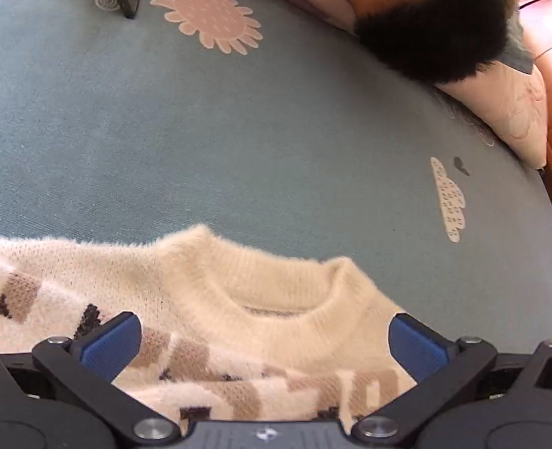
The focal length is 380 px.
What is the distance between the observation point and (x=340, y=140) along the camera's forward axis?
42.3cm

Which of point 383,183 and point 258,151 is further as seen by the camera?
point 383,183

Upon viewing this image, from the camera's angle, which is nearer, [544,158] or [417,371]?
[417,371]

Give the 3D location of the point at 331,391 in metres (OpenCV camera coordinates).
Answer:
(0.038, 0.113, 0.240)

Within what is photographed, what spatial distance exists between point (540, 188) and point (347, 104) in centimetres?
66.0

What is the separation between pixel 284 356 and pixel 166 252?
106mm

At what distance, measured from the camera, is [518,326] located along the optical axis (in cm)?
46.2

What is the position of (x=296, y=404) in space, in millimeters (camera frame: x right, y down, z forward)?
(14, 114, 225)

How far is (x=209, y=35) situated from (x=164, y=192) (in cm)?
22.8

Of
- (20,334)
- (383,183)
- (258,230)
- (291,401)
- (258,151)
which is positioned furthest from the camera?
(383,183)

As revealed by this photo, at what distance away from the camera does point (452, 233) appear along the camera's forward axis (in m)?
0.460

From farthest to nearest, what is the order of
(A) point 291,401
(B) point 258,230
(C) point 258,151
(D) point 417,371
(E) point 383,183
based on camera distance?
(E) point 383,183 > (C) point 258,151 > (B) point 258,230 > (A) point 291,401 > (D) point 417,371

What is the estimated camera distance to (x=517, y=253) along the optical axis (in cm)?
55.2

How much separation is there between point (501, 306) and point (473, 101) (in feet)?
1.342

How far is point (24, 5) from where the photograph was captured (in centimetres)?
28.5

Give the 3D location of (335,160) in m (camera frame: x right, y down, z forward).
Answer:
(0.063, -0.068, 0.402)

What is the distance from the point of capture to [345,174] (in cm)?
39.8

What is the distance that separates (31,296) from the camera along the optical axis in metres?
0.177

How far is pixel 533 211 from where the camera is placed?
0.687 m

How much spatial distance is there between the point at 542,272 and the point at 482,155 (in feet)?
0.827

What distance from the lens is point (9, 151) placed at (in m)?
0.225

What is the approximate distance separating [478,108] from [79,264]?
743 millimetres
